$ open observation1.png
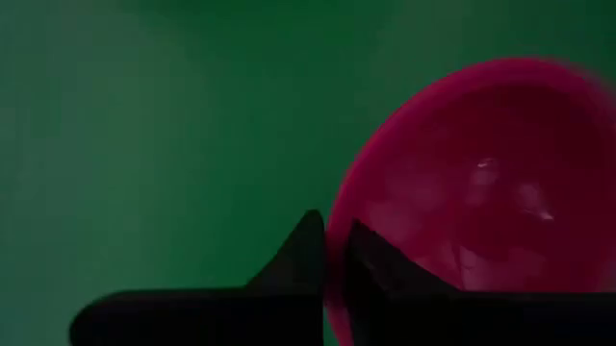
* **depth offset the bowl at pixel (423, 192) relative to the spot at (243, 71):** -0.045 metres
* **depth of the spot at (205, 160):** 0.171 metres
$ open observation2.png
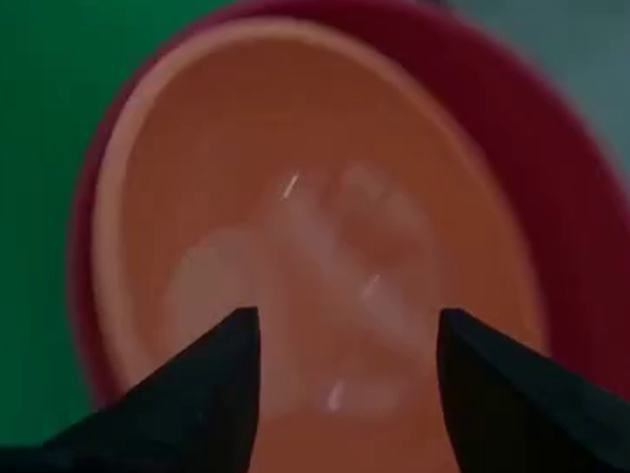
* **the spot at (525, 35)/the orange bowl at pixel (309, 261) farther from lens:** the spot at (525, 35)
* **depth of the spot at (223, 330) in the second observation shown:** 0.092 metres
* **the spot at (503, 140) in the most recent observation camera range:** 0.291 metres
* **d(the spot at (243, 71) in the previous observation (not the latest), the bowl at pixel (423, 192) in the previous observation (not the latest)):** 0.112 metres
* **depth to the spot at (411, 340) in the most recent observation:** 0.267 metres
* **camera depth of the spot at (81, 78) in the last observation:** 0.310 metres
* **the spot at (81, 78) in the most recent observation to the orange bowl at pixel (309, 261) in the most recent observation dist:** 0.168 metres
